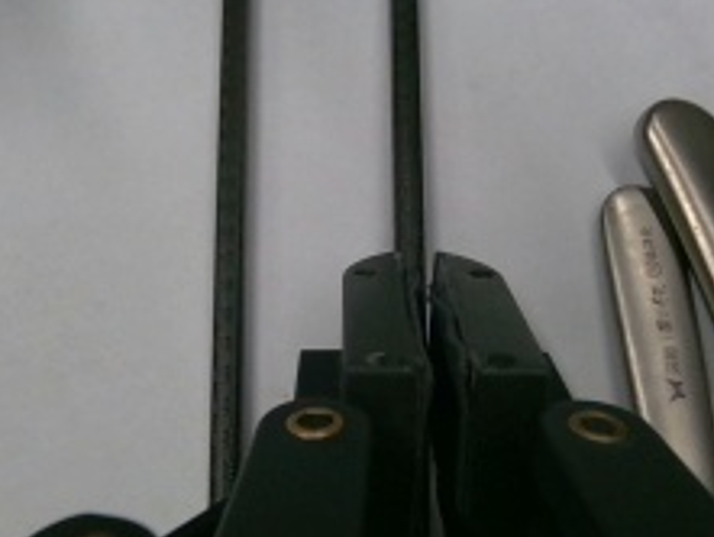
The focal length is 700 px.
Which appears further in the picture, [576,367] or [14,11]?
[14,11]

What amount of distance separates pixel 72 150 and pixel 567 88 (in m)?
0.095

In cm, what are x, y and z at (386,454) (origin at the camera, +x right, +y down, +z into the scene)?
(0.3, 2.0, 7.5)

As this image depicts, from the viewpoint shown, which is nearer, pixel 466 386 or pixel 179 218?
pixel 466 386

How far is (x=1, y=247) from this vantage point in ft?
0.404

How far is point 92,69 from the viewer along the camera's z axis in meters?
0.138

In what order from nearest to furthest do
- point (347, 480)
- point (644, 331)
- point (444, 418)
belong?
point (347, 480), point (444, 418), point (644, 331)

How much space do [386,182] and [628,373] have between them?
5.2cm

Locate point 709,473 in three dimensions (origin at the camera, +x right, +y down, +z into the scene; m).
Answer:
(0.051, 0.030, 0.103)

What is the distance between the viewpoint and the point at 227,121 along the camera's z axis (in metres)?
0.132

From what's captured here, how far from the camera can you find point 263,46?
0.459 ft

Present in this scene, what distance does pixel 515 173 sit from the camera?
0.127 metres

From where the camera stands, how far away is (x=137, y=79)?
13.7 cm

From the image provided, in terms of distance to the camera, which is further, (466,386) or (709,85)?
(709,85)

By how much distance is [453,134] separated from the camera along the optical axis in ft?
0.429

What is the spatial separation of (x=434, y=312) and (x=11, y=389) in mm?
71

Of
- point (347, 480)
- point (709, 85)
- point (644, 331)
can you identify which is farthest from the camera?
point (709, 85)

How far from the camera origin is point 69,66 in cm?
13.9

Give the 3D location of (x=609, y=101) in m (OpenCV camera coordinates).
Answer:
(0.048, -0.032, 0.133)

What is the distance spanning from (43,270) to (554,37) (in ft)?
0.349

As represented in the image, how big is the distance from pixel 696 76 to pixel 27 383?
5.25 inches

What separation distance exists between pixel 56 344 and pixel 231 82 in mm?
59

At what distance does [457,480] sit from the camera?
0.255 ft
